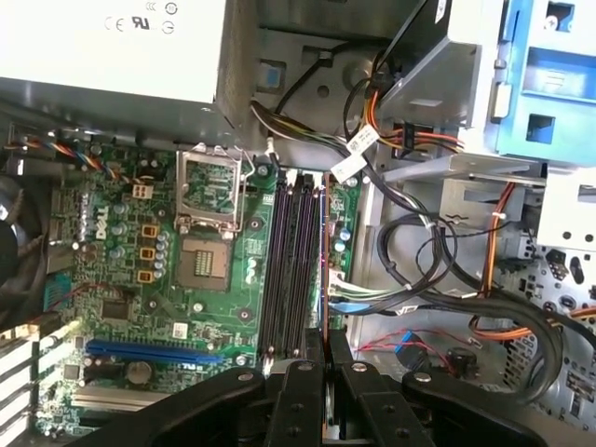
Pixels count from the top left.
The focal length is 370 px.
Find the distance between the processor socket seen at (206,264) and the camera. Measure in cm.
Depth: 29.8 centimetres.
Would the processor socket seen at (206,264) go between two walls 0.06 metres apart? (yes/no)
Yes.
